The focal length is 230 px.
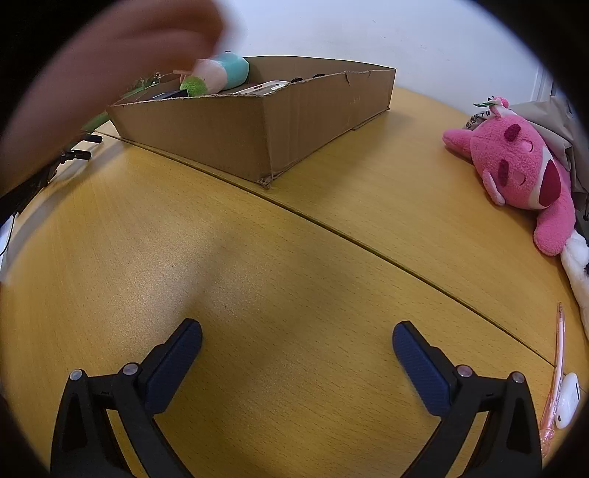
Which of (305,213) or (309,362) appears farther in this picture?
(305,213)

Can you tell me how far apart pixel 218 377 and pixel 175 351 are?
3.1cm

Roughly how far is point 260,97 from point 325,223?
0.321 ft

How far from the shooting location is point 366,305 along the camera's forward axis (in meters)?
0.121

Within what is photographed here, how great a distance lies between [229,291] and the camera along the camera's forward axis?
0.127m

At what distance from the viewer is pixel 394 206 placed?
17.0cm

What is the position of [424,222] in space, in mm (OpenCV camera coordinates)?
(103, -26, 160)

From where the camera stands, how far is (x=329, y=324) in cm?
11.5

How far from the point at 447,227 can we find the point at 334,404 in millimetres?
157

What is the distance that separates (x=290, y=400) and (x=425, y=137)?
36.6cm

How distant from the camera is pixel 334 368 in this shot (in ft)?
0.331

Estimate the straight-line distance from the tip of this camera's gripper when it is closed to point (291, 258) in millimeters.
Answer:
36

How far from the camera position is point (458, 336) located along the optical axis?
105 millimetres

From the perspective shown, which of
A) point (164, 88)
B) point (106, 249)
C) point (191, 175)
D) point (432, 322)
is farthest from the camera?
point (164, 88)

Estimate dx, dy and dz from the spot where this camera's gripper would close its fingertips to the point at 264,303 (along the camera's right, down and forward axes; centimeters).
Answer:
(-1.8, -1.0, -0.7)

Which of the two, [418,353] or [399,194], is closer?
[418,353]

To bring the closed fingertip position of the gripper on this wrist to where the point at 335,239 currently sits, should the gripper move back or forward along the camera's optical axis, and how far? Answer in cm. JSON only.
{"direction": "forward", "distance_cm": 2.0}

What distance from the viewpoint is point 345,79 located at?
17.7 cm

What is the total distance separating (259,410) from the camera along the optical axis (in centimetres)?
8.9

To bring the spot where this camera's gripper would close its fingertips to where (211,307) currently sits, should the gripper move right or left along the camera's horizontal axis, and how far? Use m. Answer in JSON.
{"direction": "left", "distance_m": 0.049}

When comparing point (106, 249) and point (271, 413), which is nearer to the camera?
point (271, 413)

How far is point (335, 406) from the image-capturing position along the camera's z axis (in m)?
0.089

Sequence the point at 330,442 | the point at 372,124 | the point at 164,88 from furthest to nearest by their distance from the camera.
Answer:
the point at 164,88 > the point at 372,124 > the point at 330,442

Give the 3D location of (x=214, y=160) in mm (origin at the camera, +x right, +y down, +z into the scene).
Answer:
(-78, -90, 194)

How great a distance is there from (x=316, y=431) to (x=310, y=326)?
0.183 ft

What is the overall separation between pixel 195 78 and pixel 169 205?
1.032 feet

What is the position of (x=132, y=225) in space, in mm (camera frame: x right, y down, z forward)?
(-144, -26, 161)
